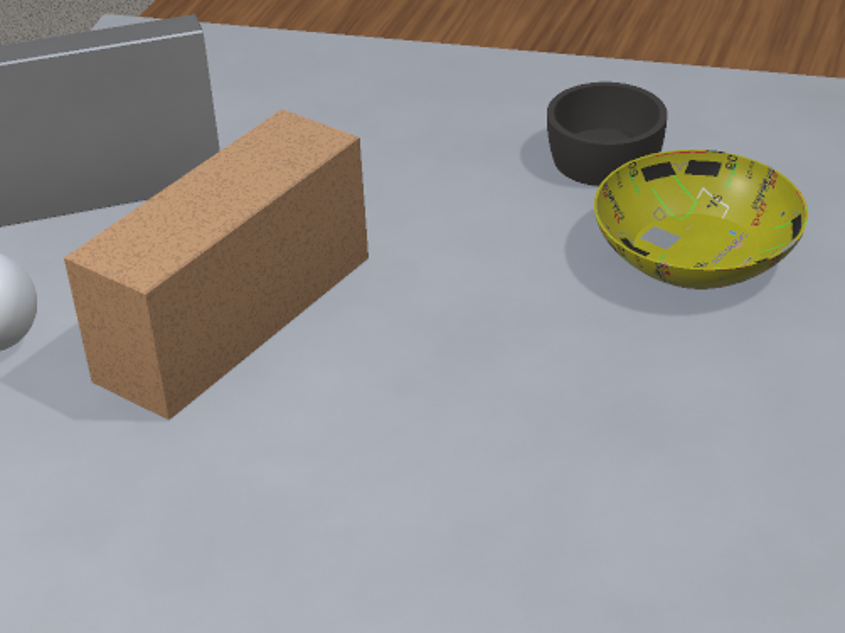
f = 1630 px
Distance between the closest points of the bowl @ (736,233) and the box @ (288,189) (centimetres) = 10.1
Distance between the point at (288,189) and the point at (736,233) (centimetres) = 21.1
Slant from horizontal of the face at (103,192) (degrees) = 90
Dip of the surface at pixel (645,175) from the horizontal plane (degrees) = 60
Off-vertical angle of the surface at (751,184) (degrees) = 34
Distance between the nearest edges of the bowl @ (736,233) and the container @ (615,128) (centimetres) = 1.3
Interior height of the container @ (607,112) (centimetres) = 2.3
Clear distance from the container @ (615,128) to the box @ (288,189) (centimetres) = 11.0
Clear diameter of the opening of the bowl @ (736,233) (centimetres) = 9.2
